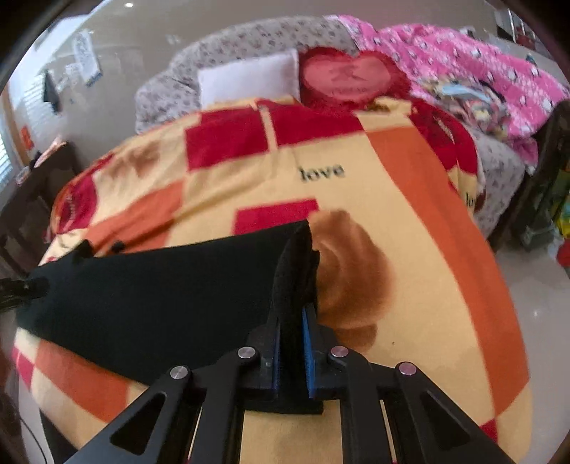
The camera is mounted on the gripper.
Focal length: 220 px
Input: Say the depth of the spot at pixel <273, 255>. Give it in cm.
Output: 15.5 cm
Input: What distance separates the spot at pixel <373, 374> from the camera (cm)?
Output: 6.3 cm
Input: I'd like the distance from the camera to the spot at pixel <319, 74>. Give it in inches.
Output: 22.3 in
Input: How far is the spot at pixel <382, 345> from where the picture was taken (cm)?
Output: 11.0 cm
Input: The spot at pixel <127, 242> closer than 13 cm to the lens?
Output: nope
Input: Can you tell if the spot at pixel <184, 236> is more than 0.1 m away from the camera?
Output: yep
